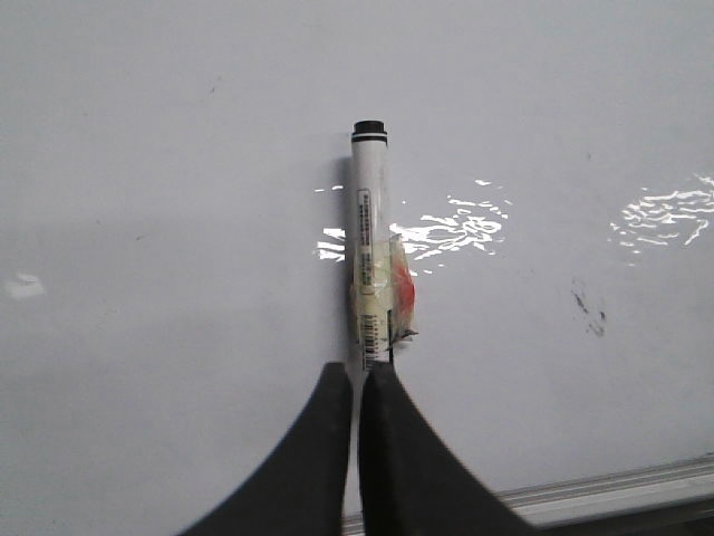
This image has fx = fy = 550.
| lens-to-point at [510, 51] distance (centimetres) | 26 |
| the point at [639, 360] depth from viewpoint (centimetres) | 27 |
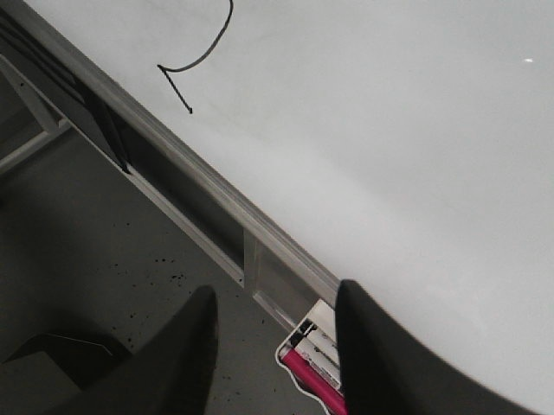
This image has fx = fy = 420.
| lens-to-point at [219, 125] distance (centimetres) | 30 |
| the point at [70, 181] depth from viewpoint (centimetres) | 121 |
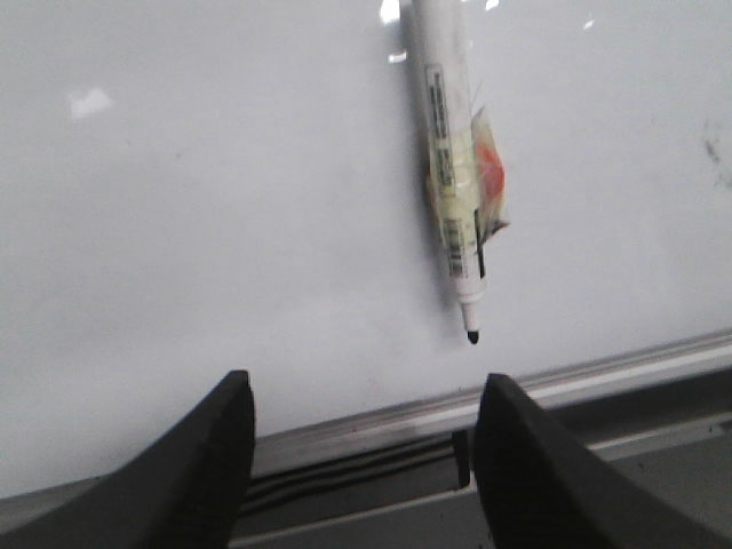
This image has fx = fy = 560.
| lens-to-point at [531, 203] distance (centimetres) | 23 |
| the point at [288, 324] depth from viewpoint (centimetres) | 24 |
